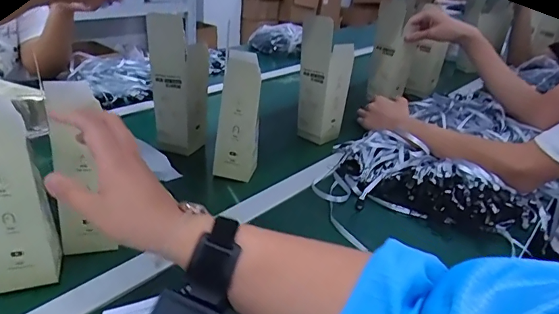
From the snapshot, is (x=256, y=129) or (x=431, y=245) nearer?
(x=431, y=245)

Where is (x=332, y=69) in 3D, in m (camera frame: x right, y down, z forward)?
(0.095, -0.158, 0.803)

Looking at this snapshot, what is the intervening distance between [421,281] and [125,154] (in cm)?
25.2

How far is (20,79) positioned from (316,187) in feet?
2.779

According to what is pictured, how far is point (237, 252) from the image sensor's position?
34.8cm

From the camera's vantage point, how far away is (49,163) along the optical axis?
479mm

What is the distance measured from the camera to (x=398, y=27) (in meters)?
0.993

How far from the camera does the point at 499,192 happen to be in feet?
2.210

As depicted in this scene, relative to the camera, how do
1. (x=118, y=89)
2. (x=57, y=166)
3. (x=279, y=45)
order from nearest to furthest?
(x=57, y=166) < (x=118, y=89) < (x=279, y=45)

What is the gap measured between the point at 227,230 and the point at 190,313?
2.74 inches

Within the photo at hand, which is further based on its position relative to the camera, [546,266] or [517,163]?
[517,163]

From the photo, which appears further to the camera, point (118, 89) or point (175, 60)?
point (118, 89)

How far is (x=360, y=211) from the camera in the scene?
65.8 cm

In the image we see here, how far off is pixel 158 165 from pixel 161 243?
1.215 feet

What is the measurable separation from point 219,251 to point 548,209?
0.572m

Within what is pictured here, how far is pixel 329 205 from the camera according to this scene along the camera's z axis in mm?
657

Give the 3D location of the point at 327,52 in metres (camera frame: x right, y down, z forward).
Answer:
(0.085, -0.185, 0.793)

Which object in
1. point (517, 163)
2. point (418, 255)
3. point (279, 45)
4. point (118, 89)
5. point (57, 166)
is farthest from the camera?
point (279, 45)

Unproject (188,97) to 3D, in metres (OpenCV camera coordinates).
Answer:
(-0.151, -0.099, 0.744)

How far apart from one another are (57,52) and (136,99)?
228 millimetres

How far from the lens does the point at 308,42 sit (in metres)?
0.823

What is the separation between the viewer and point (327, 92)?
2.719 feet

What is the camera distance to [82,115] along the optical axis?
14.46 inches
